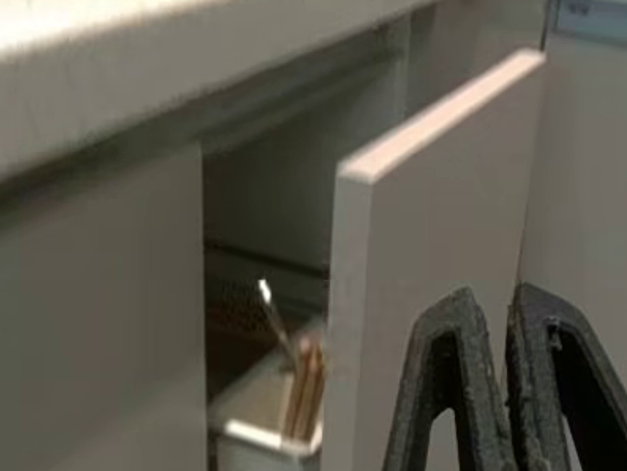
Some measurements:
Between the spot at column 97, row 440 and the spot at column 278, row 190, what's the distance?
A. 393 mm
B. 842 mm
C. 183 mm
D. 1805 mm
A.
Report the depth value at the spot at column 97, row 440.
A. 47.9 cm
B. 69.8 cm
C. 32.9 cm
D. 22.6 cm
A.
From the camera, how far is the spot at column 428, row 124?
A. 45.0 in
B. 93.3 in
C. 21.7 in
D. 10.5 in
C.
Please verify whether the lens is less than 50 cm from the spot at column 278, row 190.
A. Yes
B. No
B.
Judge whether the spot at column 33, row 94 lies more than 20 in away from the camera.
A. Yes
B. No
B.
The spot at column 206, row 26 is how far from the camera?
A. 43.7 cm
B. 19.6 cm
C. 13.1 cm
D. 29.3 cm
A.
